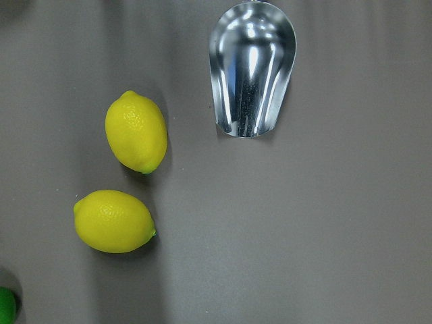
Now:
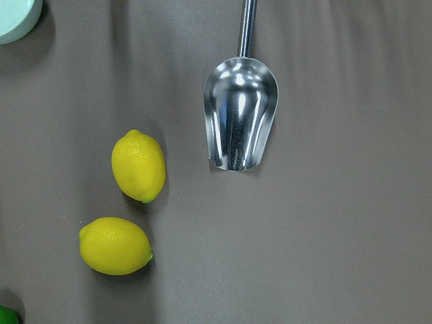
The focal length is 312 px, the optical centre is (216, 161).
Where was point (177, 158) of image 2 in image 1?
[180, 123]
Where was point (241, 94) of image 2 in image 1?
[252, 48]
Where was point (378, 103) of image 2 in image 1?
[411, 57]
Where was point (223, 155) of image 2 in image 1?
[232, 120]
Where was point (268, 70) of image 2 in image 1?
[284, 17]
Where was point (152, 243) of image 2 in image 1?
[154, 217]
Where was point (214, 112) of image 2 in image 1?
[222, 70]
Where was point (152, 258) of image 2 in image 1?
[155, 234]
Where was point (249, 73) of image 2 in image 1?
[262, 22]
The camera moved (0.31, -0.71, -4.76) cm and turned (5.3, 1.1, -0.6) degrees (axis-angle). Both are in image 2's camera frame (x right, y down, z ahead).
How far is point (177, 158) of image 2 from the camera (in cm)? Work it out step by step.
Same point in image 1: (180, 123)
Lens distortion: small
Corrected for the turn = (180, 123) rotated by (-5.3, -1.1, 0.6) degrees = (174, 152)
Shift in y = 152 - 158 = -6 px, too small to triangulate
Estimated depth ≈ 43.1 cm
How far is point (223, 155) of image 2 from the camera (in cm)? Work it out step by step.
Same point in image 1: (232, 120)
Lens distortion: small
Corrected for the turn = (232, 120) rotated by (-5.3, -1.1, 0.6) degrees = (226, 149)
Shift in y = 149 - 155 = -6 px, too small to triangulate
Estimated depth ≈ 42.1 cm
